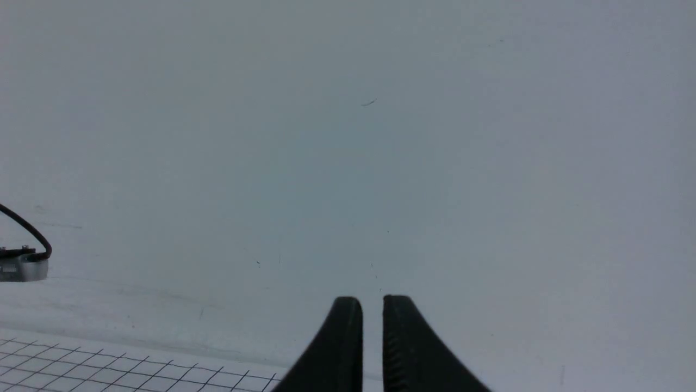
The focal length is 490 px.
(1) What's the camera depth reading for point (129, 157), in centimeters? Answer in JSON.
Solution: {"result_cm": 67.3}
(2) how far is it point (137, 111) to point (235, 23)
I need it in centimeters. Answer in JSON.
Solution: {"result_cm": 17.7}
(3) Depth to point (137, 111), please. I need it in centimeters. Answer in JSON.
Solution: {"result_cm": 65.5}
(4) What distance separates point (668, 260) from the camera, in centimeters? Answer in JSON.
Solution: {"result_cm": 57.1}
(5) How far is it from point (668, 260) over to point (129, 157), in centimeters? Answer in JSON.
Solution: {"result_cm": 68.8}
